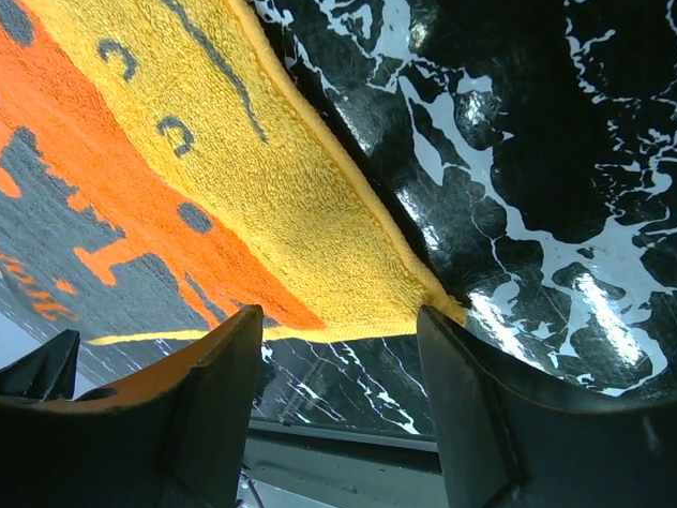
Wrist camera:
Query: From where this photo was taken, how far away is pixel (165,319)? I need it in centimetres. A rough figure will do. Spell it out.
Result: thirty centimetres
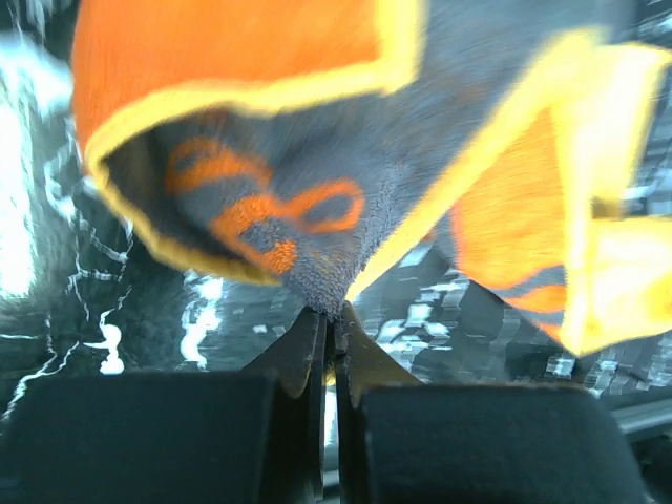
Query: From where this photo was taken, how far away is pixel (229,186)? I need it in centimetres. A rough figure will do. Spell it out.
Result: fifteen centimetres
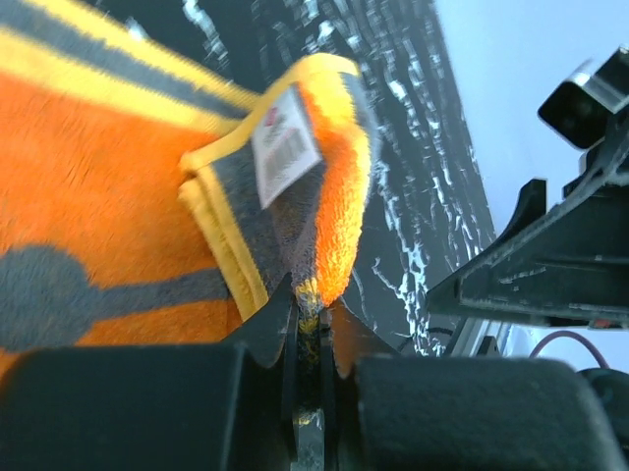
Query: From where this photo was taken, how far away is pixel (322,195)? I need it in centimetres. A rough figure will do. Spell it out.
Result: thirteen centimetres
